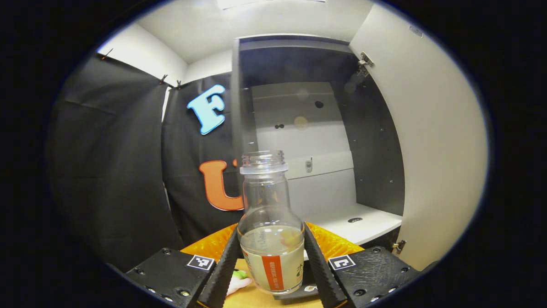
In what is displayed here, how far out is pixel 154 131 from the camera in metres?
0.651

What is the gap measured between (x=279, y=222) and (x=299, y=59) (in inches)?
19.00

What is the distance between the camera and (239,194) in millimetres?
666

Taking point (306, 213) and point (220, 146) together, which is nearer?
point (306, 213)

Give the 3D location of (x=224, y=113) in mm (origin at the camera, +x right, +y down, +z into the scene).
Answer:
(-279, -263, 777)

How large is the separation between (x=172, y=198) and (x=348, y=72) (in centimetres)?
107.4

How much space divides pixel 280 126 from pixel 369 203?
45.0 cm

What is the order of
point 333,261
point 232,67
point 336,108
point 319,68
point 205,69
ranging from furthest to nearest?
point 205,69 > point 336,108 > point 319,68 > point 232,67 > point 333,261

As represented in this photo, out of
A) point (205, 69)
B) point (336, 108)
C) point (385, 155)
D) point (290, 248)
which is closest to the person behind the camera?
point (290, 248)

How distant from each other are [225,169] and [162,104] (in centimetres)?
67.9

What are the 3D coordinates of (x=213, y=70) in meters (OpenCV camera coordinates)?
(-0.603, -0.957, 1.168)

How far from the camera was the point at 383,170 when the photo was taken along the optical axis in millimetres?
321

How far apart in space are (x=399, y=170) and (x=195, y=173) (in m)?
0.843

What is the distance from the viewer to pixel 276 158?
0.110m

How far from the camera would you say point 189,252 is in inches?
2.84

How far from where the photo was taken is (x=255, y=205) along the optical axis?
0.355 feet

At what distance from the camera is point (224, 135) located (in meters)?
0.742

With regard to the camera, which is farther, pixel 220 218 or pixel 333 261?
pixel 220 218

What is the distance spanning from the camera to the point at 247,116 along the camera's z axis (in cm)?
33.2

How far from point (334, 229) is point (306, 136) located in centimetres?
36.8

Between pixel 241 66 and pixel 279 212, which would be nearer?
pixel 279 212

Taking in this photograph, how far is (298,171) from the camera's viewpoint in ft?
1.611

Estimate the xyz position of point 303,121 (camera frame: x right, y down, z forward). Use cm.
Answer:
(11.4, -14.1, 53.7)
